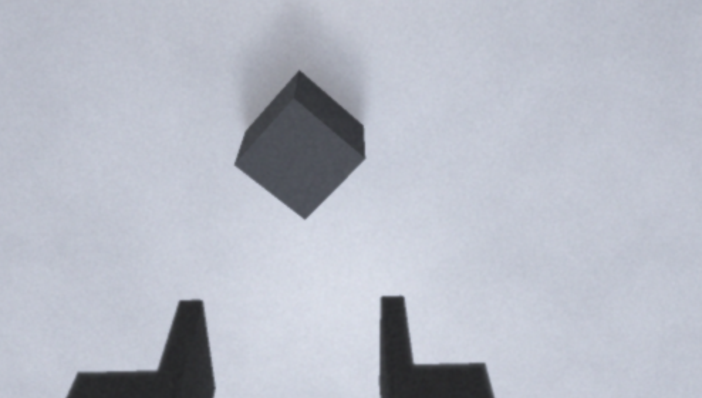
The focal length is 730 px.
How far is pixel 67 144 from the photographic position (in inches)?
10.29

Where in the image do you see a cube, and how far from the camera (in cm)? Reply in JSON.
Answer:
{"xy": [301, 147], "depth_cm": 23.0}

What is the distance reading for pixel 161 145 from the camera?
262 millimetres

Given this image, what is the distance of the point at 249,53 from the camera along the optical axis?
24.7cm

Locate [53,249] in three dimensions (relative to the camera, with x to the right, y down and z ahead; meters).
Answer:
(-0.114, 0.019, 0.280)

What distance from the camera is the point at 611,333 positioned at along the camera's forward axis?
11.77 inches

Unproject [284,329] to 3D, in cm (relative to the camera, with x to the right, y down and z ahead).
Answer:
(-2.7, 5.3, 29.7)

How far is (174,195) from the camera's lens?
10.64 inches

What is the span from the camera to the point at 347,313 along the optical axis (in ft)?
0.96

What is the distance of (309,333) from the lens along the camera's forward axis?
0.978 feet

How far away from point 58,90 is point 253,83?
6.6cm

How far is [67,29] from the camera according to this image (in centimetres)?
24.4
